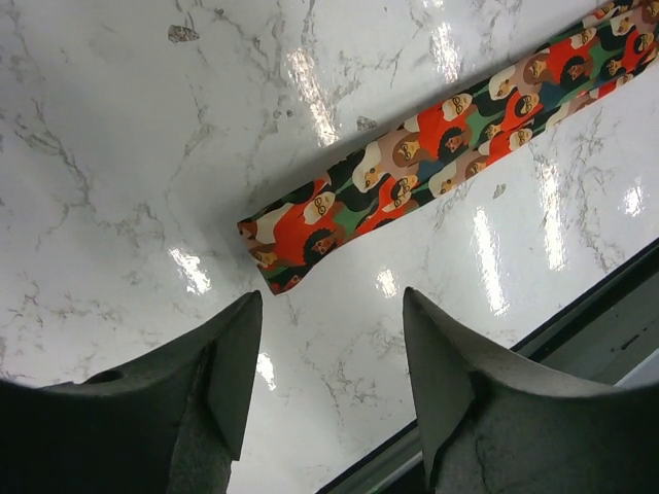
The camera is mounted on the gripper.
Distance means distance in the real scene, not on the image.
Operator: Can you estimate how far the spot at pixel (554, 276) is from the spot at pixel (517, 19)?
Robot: Just about 7.4 inches.
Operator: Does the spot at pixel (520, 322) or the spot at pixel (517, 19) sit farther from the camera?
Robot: The farther one is the spot at pixel (520, 322).
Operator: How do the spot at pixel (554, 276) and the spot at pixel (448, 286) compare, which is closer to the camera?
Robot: The spot at pixel (448, 286), I think.
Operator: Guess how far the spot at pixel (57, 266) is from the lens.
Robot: The camera is 6.2 inches from the spot at pixel (57, 266).
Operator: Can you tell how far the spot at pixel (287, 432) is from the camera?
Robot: It's roughly 9.8 inches from the lens.
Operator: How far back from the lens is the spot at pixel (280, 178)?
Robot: I'd say 7.2 inches.
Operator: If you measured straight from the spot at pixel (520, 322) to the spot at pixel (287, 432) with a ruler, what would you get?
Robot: roughly 7.5 inches
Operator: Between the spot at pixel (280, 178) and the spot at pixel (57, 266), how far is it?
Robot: Roughly 3.8 inches.
